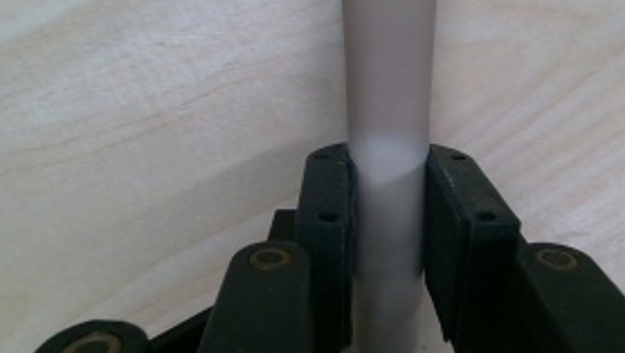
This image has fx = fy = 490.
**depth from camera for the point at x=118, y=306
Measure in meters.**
Approximately 0.115 m.

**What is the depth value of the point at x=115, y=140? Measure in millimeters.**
Approximately 115 mm.

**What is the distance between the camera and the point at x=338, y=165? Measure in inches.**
Approximately 3.6 in.

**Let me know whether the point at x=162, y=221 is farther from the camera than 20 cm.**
No.

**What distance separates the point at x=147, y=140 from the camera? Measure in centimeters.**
Approximately 11.5 cm.

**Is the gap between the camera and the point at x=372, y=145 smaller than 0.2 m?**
Yes.

